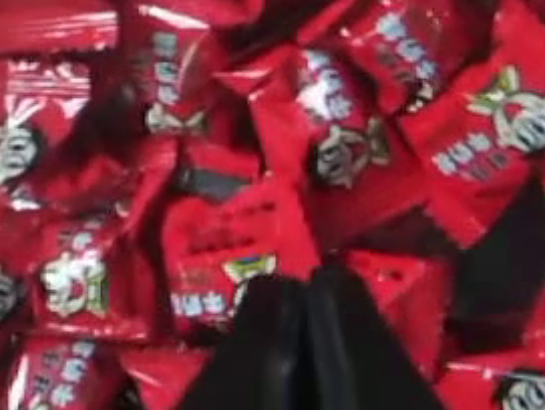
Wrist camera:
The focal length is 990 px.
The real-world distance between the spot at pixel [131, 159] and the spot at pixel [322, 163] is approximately 4 cm.
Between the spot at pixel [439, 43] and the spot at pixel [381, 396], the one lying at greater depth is the spot at pixel [439, 43].
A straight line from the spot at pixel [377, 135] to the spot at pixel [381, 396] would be 9 cm long.
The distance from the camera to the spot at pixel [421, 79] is 17 cm.
